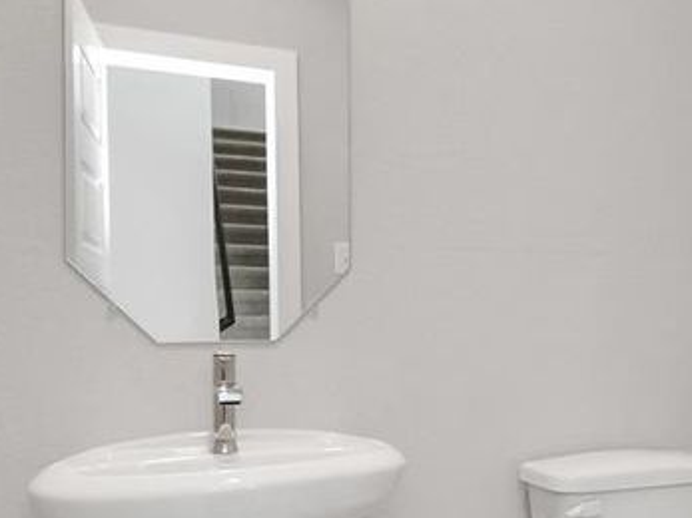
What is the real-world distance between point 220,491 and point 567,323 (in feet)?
2.96

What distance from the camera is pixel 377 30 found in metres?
1.74

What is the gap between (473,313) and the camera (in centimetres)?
173

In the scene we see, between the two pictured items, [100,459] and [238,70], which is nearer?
[100,459]

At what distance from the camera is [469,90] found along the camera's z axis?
69.7 inches

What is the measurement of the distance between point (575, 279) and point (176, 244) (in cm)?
81

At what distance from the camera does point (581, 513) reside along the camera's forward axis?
5.04 ft

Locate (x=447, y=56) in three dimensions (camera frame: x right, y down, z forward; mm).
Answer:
(220, -417, 1769)

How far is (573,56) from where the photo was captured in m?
1.84

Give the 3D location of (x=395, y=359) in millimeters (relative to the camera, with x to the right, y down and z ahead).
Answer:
(107, 202, 1683)

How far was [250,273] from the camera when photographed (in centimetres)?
164

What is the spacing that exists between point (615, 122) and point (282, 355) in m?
0.90

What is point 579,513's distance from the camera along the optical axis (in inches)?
60.4

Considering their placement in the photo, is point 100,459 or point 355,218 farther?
point 355,218

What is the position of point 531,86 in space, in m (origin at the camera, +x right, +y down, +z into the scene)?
(0.41, -0.37, 1.80)

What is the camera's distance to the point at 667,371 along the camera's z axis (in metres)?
1.83

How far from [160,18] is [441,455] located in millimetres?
976

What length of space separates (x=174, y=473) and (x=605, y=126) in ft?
3.87

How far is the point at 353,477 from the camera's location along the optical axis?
1.25 metres

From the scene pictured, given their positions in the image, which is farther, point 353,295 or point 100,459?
point 353,295

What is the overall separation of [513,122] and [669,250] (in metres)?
0.47
